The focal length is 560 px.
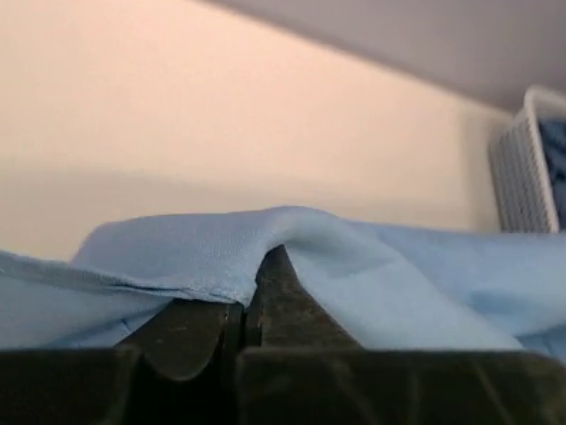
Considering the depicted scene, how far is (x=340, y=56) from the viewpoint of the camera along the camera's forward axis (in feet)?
2.50

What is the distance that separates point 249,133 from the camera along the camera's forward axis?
2.093ft

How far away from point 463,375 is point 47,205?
51.0cm

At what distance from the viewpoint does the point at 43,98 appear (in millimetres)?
524

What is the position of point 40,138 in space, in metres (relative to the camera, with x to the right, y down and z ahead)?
(-0.224, -0.069, 0.509)

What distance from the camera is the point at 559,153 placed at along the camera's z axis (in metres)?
0.82

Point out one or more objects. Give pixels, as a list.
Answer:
- white mesh basket (519,176)

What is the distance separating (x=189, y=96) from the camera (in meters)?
0.61

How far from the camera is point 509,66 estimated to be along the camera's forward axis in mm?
796

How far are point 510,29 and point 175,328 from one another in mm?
749

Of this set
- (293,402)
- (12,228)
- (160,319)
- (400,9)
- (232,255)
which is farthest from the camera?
(400,9)

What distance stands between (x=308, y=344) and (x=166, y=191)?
49.7 cm

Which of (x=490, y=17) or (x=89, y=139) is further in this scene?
(x=490, y=17)

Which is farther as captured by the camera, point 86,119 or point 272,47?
point 272,47

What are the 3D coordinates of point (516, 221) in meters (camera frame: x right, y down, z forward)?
(0.327, 0.012, 0.785)

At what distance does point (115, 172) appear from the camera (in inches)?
21.13

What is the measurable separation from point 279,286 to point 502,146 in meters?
0.80

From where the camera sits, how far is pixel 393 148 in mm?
760
